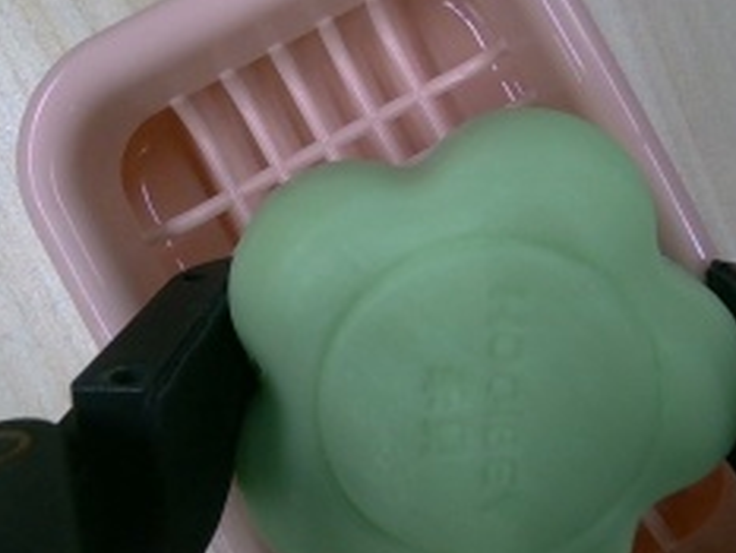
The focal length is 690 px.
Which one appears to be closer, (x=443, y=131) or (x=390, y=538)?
(x=390, y=538)

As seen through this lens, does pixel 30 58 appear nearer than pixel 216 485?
No

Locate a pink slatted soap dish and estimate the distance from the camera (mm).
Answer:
(134, 109), 101 mm

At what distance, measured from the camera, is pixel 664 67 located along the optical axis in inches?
5.03

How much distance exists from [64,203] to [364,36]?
0.180 ft

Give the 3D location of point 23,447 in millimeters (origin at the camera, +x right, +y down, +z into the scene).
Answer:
(-31, 16, 65)

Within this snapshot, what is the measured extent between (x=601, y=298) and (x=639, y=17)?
0.09 metres

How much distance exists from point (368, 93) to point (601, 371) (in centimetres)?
7.0

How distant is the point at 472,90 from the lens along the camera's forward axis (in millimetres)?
121

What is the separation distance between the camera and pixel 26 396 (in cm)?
13.4

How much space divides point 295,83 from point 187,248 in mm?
33

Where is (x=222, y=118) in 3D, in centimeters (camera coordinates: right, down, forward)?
(-2.5, -2.7, 12.0)

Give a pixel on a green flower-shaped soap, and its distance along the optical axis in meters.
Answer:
(484, 380), 0.066 meters

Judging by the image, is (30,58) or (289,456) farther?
(30,58)

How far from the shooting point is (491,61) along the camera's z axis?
12.0 centimetres

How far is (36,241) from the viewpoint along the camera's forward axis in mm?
132

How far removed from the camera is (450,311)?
2.59 inches

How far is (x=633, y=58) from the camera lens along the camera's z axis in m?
0.13

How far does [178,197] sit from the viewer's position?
0.12 metres
